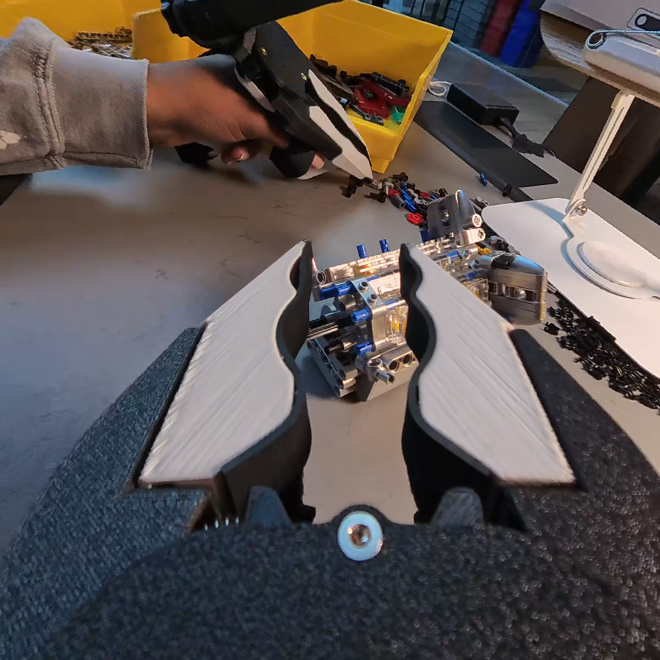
which is nearer, the point at (406,139) or the point at (235,250)
Between the point at (235,250) and the point at (406,139), the nearer to the camera turns out to be the point at (235,250).
Let me know the depth of the point at (339,159).
The point at (339,159) appears at a camera distance of 31.0 centimetres.
Which of the point at (385,433) and the point at (630,287) is at the front, depth-wise?
Weighing the point at (385,433) against the point at (630,287) for camera distance, the nearer is the point at (385,433).
Give the depth of the point at (33,425) relative to the camera.
The point at (33,425) is at a depth of 19.0 centimetres.
